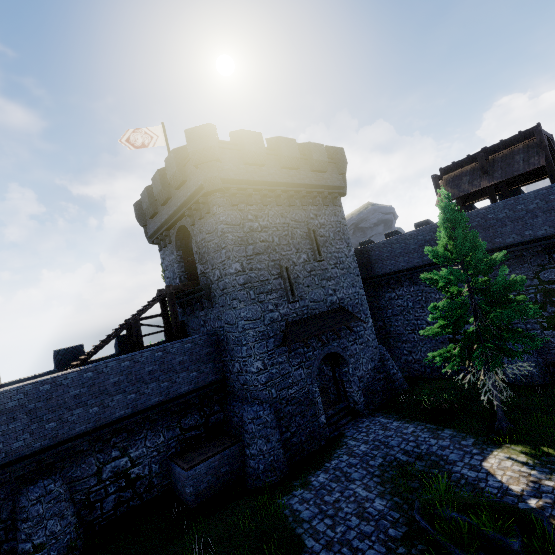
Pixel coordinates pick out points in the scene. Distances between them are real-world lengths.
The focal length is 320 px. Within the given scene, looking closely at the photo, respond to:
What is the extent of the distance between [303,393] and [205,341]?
19.5ft

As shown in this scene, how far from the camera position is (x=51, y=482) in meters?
13.1

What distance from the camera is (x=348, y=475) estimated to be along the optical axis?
13.3 metres

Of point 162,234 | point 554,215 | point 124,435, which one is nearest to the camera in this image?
point 124,435

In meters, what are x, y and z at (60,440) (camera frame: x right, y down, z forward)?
(-8.66, 6.47, 13.43)

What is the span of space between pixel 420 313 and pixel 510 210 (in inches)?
358

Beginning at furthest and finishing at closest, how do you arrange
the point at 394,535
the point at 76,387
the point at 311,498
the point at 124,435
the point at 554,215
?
the point at 554,215, the point at 124,435, the point at 76,387, the point at 311,498, the point at 394,535

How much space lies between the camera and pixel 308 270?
62.4 ft

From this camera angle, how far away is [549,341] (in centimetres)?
1767

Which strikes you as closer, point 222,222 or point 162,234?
point 222,222

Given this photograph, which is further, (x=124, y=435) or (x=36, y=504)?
(x=124, y=435)

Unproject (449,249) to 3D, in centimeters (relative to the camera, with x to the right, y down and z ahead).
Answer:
(806, -134, 1465)

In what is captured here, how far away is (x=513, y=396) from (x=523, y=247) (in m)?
8.12

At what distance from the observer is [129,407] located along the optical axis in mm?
15089

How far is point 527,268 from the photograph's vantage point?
1791 cm

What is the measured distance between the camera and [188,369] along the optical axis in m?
16.9

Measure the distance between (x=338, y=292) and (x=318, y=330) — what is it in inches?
136

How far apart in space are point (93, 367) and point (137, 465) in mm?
5016

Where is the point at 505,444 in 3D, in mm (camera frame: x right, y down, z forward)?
(9011, 6559, 12618)

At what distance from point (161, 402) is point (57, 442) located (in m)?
4.09

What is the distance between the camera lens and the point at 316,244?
64.9 feet

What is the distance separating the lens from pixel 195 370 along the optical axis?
1715 centimetres

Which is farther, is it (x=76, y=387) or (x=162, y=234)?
(x=162, y=234)
